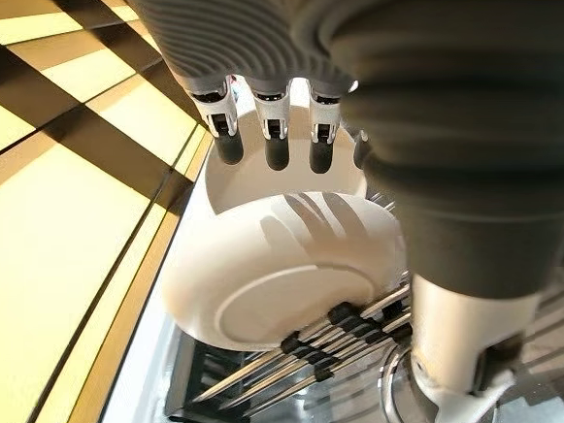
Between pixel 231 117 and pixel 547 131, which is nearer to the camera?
pixel 547 131

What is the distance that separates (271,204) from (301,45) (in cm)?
13.7

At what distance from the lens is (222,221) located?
205 mm

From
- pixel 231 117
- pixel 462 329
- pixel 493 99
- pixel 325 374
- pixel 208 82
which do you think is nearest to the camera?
pixel 493 99

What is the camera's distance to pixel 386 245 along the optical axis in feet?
0.709

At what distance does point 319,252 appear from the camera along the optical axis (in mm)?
197

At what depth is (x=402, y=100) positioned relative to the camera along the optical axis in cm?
5.3

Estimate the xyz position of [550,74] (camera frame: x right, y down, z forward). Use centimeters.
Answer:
(3.9, -2.0, 4.4)

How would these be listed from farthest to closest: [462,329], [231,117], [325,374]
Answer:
1. [325,374]
2. [231,117]
3. [462,329]

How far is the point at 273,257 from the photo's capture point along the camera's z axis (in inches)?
7.70

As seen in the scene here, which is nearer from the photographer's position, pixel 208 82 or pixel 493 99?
pixel 493 99

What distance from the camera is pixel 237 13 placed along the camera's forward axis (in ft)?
0.216

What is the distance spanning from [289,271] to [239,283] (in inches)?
1.37

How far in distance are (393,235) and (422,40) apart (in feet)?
0.610

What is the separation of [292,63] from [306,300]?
0.181m

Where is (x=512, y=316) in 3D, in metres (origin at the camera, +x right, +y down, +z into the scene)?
(0.049, 0.022, 0.063)

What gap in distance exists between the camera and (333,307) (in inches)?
9.53

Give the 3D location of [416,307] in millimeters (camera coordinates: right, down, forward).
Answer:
(34, 24, 76)

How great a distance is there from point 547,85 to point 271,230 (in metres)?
0.160

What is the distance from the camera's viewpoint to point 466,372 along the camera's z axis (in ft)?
0.237

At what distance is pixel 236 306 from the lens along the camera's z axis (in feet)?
0.707

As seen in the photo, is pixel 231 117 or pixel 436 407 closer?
pixel 436 407
